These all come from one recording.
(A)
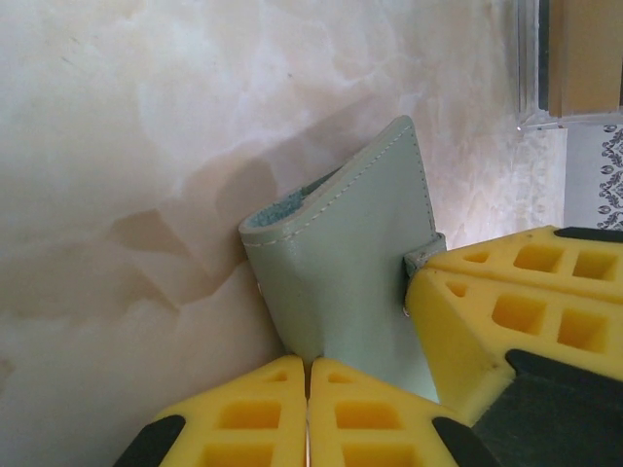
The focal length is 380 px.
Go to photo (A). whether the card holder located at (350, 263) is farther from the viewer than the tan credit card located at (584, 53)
No.
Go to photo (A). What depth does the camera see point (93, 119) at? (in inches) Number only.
2.4
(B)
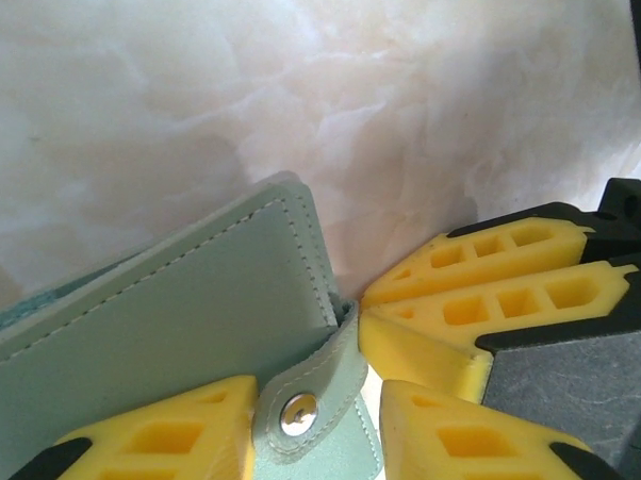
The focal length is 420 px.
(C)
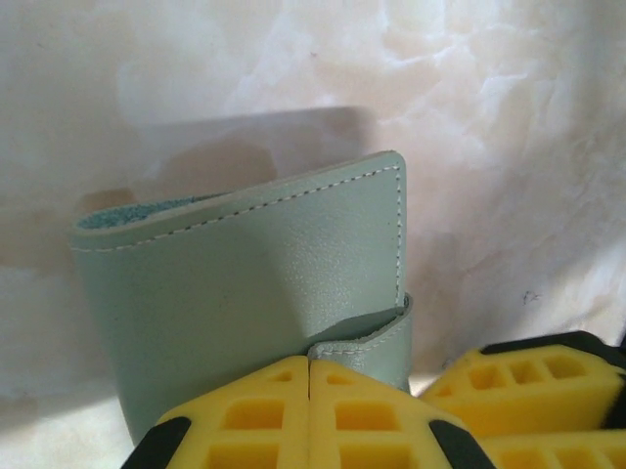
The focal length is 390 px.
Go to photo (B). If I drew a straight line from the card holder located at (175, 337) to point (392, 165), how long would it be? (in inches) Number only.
2.9
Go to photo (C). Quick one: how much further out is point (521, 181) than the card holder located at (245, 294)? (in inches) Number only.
2.5
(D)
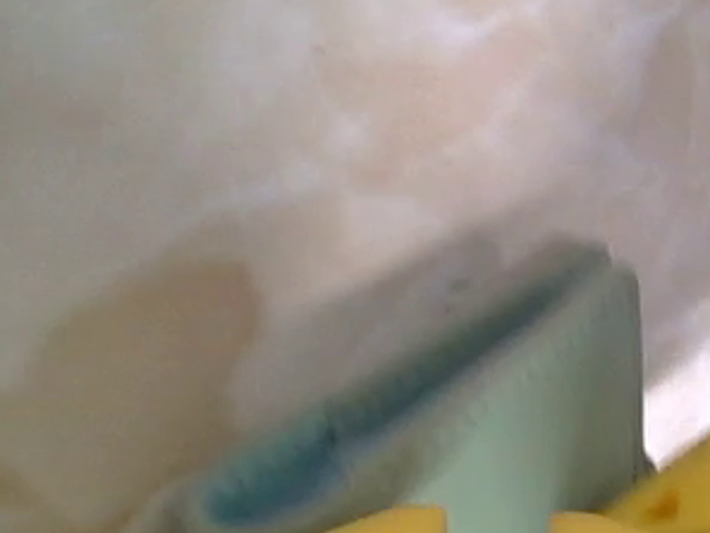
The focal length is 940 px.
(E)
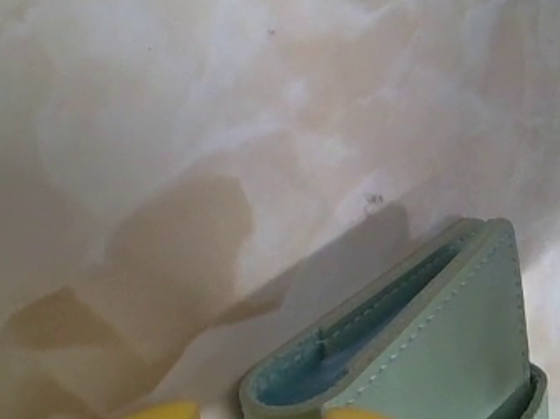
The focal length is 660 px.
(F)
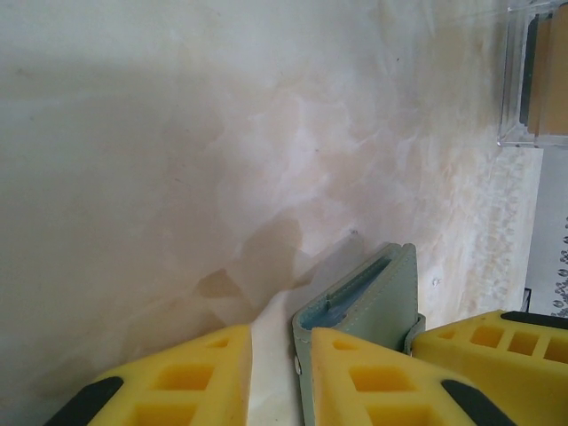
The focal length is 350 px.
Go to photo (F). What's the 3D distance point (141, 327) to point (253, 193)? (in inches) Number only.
1.7
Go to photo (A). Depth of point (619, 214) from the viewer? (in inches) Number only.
21.5
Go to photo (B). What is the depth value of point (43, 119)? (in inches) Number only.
2.8
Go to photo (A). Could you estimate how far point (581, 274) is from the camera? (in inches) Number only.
3.8
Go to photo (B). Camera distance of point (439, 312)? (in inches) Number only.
4.1
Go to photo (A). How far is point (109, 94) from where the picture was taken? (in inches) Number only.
2.4
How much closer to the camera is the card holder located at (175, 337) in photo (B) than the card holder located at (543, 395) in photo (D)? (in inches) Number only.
1.6
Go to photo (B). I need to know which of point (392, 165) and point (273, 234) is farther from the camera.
point (392, 165)
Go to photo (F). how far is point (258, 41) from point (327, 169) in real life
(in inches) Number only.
1.8
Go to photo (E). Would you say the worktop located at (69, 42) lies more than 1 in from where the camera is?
Yes.
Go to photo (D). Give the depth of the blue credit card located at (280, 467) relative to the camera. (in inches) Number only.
4.2
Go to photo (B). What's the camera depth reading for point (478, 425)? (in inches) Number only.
2.8
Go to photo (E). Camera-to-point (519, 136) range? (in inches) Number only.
6.6
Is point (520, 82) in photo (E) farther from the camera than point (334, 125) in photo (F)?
Yes.
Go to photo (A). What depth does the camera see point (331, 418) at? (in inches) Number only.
2.5
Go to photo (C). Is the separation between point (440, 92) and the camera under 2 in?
No.
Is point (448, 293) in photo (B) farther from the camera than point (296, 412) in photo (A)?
Yes.
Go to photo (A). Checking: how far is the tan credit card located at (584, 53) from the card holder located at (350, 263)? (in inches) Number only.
10.4
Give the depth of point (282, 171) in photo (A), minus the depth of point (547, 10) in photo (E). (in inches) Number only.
-3.0
